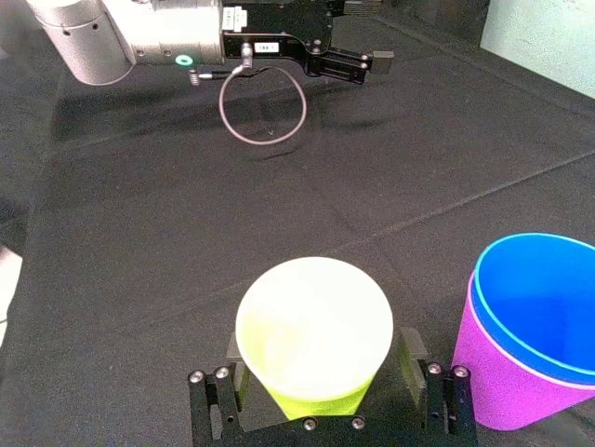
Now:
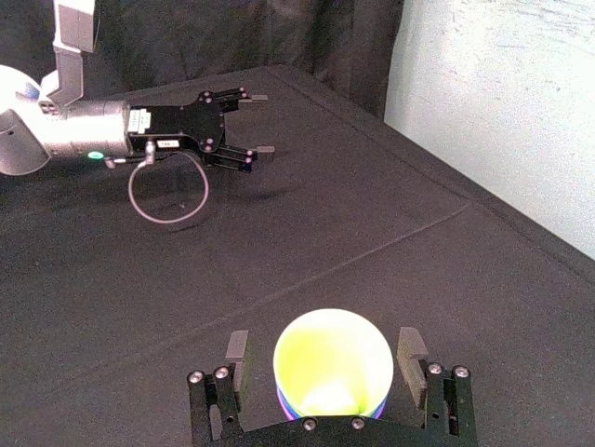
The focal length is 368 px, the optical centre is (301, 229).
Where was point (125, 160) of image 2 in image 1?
[211, 76]
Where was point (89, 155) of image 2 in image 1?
[177, 59]
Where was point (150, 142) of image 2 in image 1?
[246, 44]
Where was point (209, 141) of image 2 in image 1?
[317, 42]
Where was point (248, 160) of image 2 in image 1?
[363, 66]
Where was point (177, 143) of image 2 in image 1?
[276, 47]
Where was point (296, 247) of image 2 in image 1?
[410, 177]
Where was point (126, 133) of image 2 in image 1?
[221, 31]
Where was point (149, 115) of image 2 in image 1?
[245, 12]
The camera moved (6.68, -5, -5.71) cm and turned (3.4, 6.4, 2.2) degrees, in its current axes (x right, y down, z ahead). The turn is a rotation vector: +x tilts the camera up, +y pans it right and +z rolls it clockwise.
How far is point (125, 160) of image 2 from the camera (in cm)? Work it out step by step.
Match in image 1: (211, 76)
Lens distortion: small
Without the rotation = (211, 76) rotated by (-3.4, -6.4, -2.2) degrees = (163, 101)
Disparity in y = 101 - 160 = -59 px
Pixels from centre = 101 - 229 = -128 px
Depth = (focal length * move down - pixels from centre * move ahead) / disparity = (368 * (-5) - (-128) * (-5.71)) / (-59) = (-1840 - 730.88) / (-59) = -2570.88 / (-59) = 43.6 cm
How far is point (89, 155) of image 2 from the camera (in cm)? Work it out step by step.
Match in image 1: (177, 59)
Lens distortion: small
Without the rotation = (177, 59) rotated by (-3.4, -6.4, -2.2) degrees = (127, 83)
Disparity in y = 83 - 155 = -72 px
Pixels from centre = 83 - 229 = -146 px
Depth = (focal length * move down - pixels from centre * move ahead) / disparity = (368 * (-5) - (-146) * (-5.71)) / (-72) = (-1840 - 833.66) / (-72) = -2673.66 / (-72) = 37.1 cm
